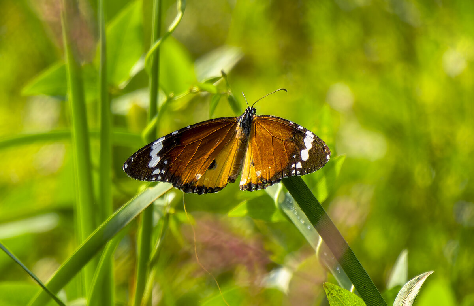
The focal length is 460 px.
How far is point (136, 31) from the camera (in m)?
0.167
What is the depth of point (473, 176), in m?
0.234
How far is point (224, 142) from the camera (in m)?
0.171
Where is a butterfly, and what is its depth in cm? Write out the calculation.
Position in the image: (230, 153)
Edges: (123, 165), (326, 145)
Size in pixels = sqrt((326 - 123)^2 + (165 - 145)^2) = 204 px
Real size ≈ 7.0 cm
Depth = focal length * real size / size in pixels = 460 * 7.0 / 204 = 15.8 cm
